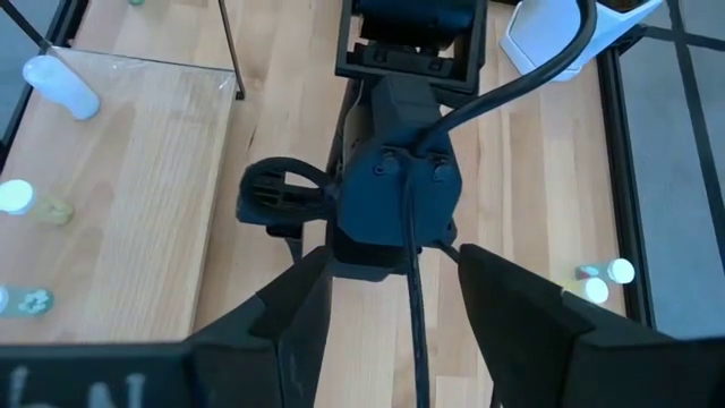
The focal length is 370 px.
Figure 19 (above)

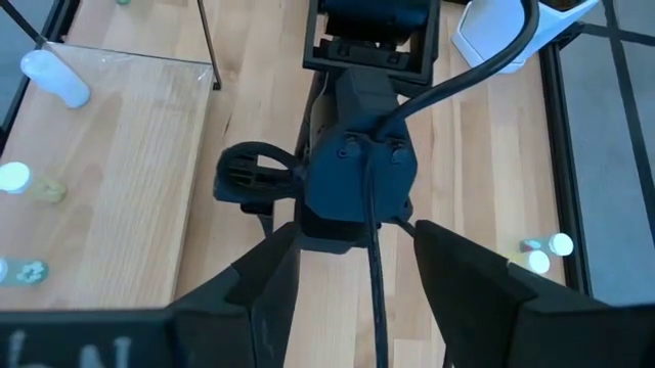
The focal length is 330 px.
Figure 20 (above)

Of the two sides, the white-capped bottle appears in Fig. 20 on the left.
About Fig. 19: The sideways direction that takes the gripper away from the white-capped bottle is right.
